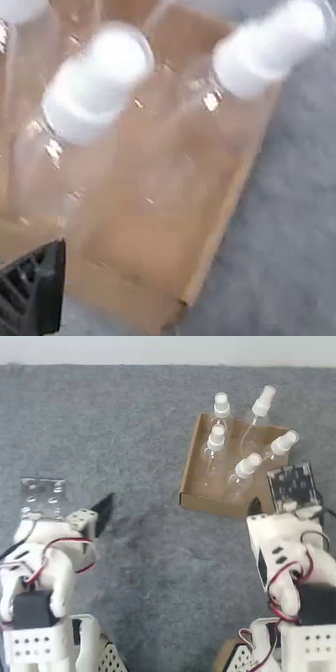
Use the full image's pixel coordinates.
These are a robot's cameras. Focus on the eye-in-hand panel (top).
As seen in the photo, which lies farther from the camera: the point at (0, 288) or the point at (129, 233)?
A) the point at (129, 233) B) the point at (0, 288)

A

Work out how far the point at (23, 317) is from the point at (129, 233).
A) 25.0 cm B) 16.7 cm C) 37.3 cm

A

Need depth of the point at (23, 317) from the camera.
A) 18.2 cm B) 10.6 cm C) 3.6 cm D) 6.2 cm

B

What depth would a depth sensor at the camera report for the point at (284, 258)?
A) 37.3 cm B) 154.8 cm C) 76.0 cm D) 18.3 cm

A

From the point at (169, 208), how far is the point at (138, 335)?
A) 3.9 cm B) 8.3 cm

B

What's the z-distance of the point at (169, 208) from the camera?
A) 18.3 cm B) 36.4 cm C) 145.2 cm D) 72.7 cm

B

